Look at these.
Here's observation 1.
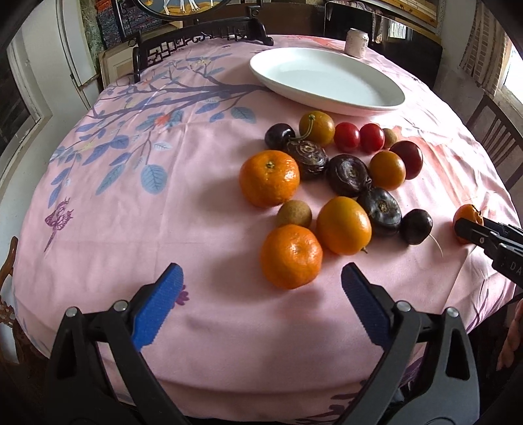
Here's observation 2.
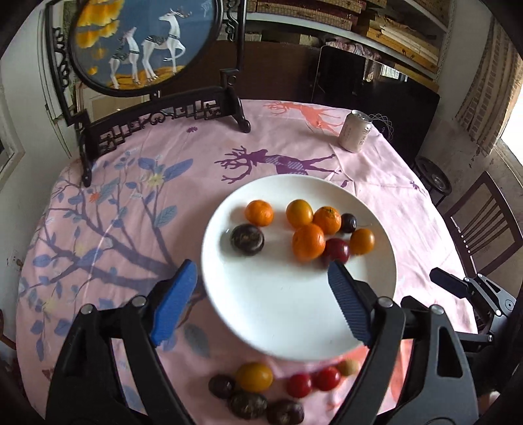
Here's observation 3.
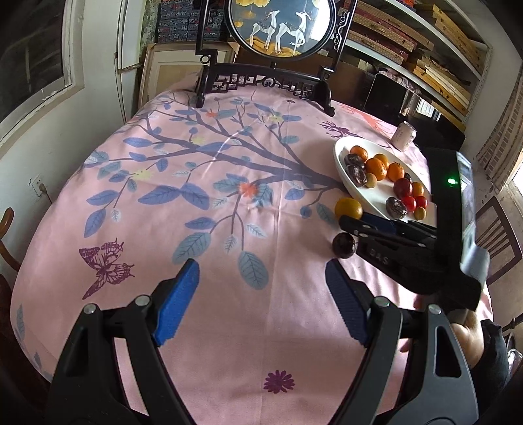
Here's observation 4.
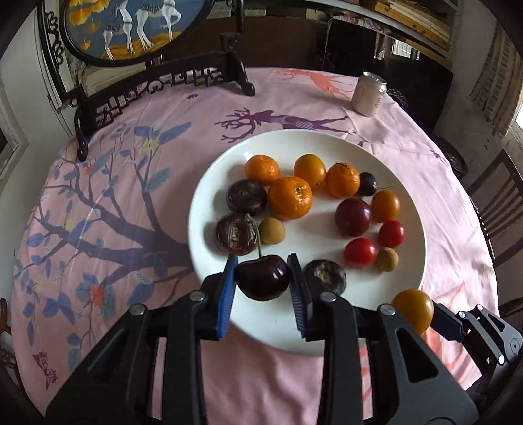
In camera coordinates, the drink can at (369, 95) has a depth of 12 inches.
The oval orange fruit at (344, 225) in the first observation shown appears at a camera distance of 5 inches.
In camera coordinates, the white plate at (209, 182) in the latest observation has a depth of 8 inches.
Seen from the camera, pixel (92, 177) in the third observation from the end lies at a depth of 12 inches.
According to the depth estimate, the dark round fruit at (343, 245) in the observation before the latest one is 8 inches from the camera.
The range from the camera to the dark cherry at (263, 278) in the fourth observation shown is 4 inches.
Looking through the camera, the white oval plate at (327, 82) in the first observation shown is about 11 inches away.
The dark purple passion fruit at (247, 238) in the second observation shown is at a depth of 9 inches.
